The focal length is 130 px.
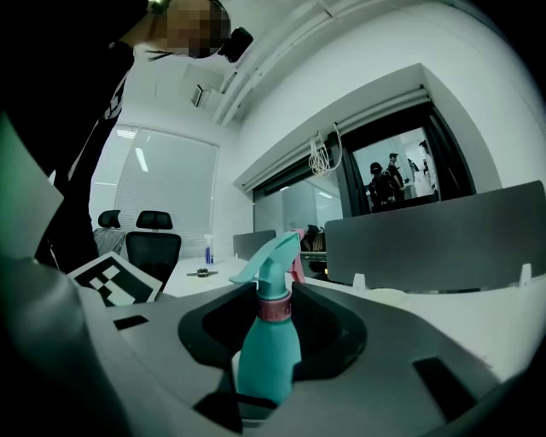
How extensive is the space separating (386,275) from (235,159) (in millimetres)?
2066

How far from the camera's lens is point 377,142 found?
77.6 centimetres

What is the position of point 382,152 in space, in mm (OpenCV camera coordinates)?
(906, -565, 811)

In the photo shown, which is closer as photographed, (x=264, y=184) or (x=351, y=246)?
(x=351, y=246)

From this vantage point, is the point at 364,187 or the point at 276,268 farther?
the point at 364,187

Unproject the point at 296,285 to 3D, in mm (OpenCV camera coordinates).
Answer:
(17, 49, 91)

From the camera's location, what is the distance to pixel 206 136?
5.228 feet

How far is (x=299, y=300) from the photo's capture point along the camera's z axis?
0.085 meters

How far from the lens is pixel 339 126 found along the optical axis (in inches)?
29.34

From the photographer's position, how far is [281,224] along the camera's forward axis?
214.5cm

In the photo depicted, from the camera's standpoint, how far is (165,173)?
1.261 m

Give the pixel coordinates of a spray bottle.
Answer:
[266, 362]

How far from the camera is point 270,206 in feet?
6.743

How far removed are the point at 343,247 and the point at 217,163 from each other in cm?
185.7

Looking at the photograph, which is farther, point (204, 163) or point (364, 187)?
point (204, 163)

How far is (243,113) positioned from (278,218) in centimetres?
196.6

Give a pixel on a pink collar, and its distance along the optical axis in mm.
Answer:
(275,308), 90 mm

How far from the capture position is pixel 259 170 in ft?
4.700

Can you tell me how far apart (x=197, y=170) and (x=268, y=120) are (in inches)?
42.72
